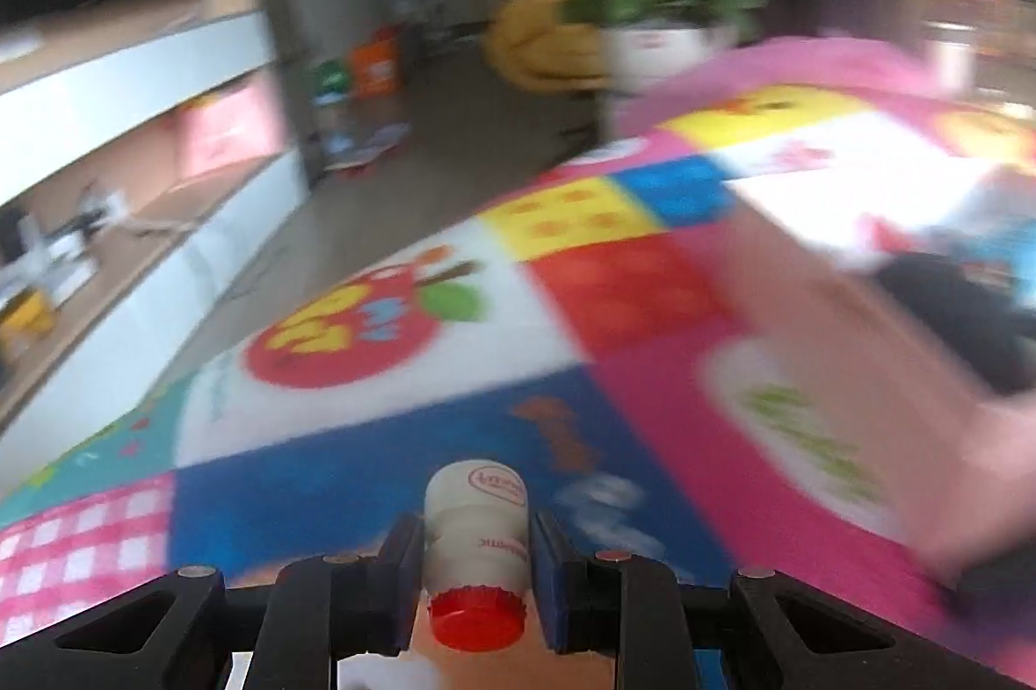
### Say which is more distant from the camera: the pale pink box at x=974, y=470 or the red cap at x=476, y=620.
The pale pink box

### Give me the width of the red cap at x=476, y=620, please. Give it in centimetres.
About 1.8 centimetres

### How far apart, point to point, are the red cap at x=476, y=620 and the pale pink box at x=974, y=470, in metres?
About 0.144 metres

